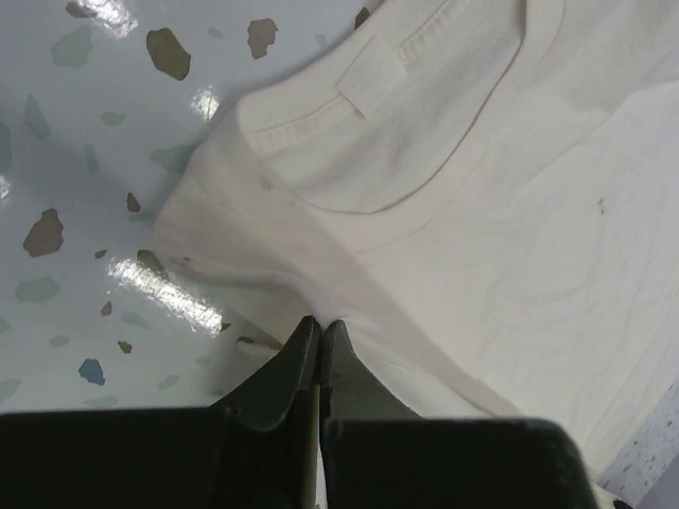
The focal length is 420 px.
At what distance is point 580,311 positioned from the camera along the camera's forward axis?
1.267 ft

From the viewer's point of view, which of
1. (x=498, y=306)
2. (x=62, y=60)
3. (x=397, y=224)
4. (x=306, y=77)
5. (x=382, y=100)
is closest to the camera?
(x=62, y=60)

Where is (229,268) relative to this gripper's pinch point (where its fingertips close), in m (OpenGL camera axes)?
(-0.046, 0.019, -0.045)

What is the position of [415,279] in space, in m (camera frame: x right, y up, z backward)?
(0.045, -0.014, -0.268)

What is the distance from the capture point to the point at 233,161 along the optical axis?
183 mm

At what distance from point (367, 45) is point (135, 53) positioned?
0.339 feet

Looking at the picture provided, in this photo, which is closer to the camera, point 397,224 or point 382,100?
point 382,100

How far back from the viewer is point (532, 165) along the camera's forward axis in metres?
0.282

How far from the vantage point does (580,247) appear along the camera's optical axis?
349 millimetres

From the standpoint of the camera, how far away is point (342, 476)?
3.1 centimetres

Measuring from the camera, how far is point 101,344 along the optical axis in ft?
0.616

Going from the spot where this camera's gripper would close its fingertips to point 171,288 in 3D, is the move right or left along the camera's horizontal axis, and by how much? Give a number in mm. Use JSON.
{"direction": "left", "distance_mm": 74}

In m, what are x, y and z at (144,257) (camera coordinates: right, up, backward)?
(-0.090, 0.000, -0.184)

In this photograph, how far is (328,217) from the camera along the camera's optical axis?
0.219m

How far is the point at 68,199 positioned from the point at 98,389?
9.2 centimetres

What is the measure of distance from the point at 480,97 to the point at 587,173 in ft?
0.448

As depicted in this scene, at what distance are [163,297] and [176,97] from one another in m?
0.090

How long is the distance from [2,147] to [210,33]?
0.288 ft

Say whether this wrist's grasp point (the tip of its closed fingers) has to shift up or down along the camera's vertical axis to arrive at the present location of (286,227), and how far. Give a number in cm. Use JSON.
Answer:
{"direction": "up", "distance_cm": 4.0}

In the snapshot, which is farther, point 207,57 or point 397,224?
point 397,224

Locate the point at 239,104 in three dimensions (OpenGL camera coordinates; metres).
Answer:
(-0.046, 0.066, -0.177)

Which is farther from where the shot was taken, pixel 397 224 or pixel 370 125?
pixel 397 224

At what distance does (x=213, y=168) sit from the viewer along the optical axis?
18.0 cm

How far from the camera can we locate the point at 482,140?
0.252 m

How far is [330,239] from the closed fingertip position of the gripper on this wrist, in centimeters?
8.1

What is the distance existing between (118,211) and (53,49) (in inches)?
2.42

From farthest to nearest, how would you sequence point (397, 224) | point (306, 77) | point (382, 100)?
point (397, 224)
point (382, 100)
point (306, 77)
